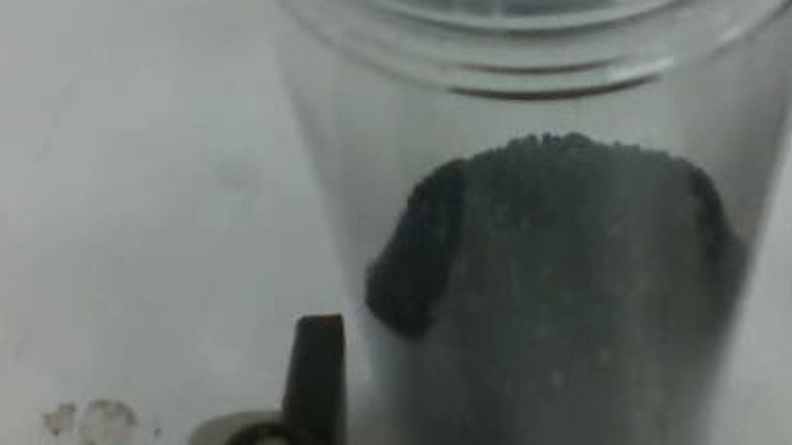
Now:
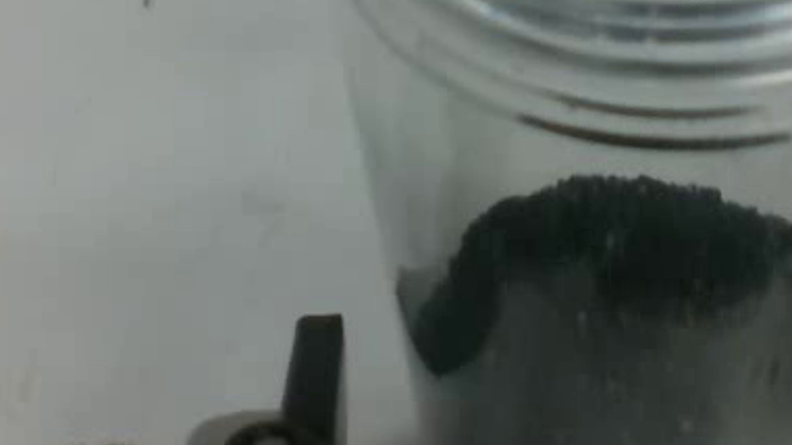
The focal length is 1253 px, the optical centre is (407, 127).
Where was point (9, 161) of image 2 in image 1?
out of view
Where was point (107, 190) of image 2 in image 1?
[91, 168]
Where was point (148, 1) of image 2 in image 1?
out of view
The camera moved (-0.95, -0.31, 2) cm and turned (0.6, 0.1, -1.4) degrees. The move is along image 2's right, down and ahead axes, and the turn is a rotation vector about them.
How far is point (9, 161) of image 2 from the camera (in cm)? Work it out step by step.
In image 1: out of view, so can't triangulate
Estimated depth ≈ 30.0 cm
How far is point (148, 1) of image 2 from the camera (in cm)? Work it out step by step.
In image 1: out of view, so can't triangulate
Estimated depth ≈ 32.7 cm
